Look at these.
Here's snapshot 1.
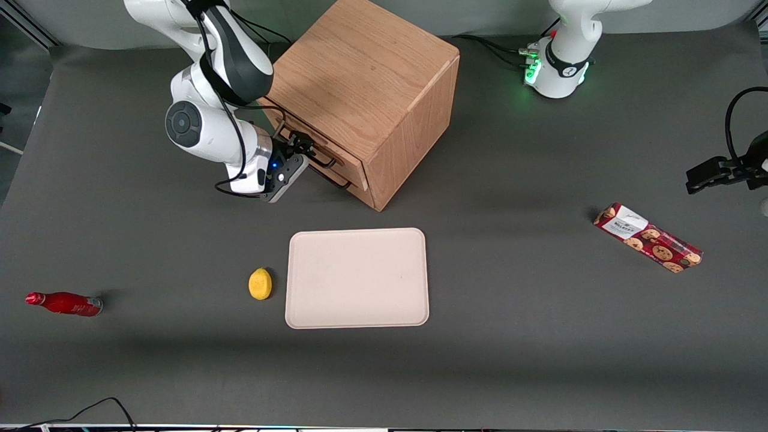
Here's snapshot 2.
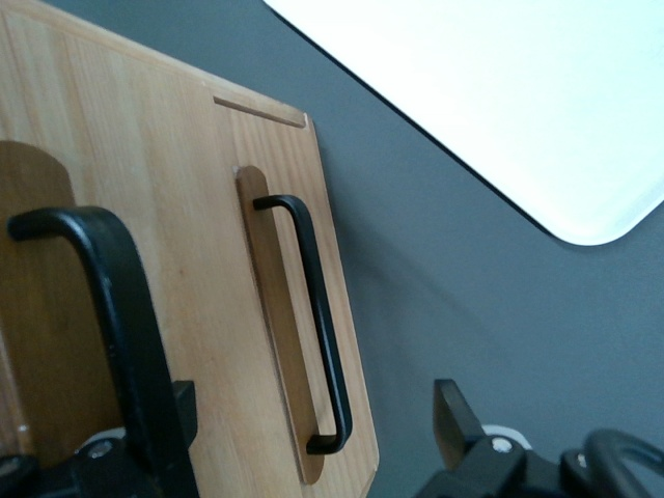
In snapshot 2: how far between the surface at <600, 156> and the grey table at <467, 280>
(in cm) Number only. 13.4
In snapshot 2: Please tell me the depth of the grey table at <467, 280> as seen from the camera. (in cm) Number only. 33.7
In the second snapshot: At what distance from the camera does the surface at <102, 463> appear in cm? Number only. 9.4
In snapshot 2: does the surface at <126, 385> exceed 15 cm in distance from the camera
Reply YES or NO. NO.
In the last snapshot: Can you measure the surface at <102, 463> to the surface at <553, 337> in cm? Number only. 32.2
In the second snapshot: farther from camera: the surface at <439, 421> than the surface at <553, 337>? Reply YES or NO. NO.
